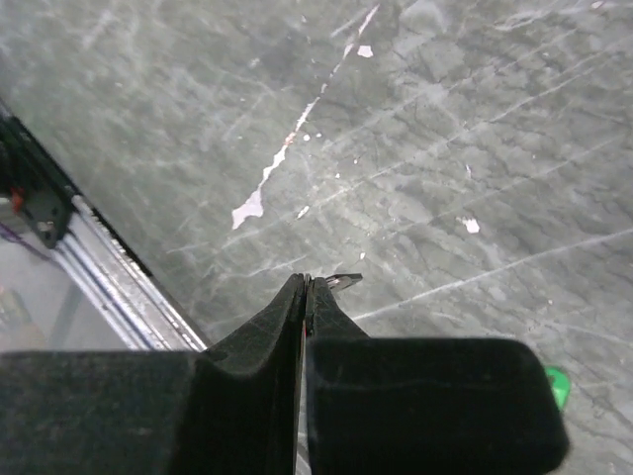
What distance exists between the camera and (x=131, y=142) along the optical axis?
12.49 inches

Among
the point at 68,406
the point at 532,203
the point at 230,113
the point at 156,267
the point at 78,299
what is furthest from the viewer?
the point at 78,299

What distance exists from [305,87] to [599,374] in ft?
0.742

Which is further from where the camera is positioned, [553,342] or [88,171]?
[88,171]

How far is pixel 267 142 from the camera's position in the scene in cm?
25.7

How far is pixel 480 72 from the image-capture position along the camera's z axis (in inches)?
7.49

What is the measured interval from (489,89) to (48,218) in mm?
409

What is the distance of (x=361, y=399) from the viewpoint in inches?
1.21

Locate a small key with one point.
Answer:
[344, 280]

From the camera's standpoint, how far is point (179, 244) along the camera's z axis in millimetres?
321

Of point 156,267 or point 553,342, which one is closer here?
point 553,342

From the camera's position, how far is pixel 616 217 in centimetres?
17.9

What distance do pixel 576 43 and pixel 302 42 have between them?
0.460ft

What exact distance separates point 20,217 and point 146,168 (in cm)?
20.6

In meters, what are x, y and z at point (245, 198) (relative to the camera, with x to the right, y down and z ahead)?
(-0.055, -0.026, 0.276)

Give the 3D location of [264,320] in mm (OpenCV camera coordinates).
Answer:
(-15, 21, 97)

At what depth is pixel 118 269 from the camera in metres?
0.369

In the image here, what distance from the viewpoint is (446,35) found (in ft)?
0.632
